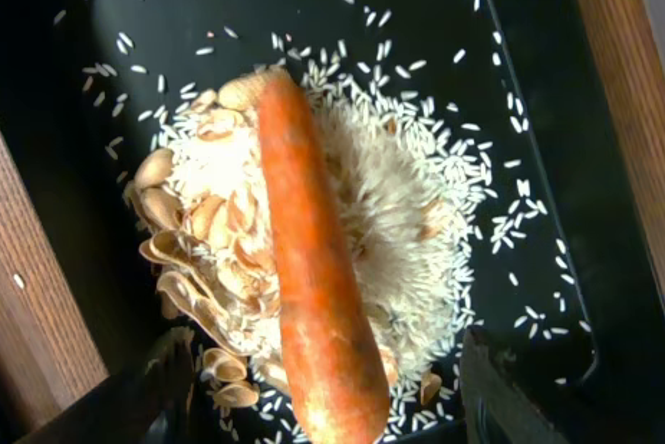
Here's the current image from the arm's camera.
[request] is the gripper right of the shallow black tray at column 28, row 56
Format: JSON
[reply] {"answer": true}
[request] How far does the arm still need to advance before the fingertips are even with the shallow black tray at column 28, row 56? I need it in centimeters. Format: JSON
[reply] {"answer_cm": 10.9}
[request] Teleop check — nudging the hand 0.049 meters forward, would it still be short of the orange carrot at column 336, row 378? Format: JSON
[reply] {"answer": false}
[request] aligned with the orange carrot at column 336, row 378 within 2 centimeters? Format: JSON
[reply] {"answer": false}
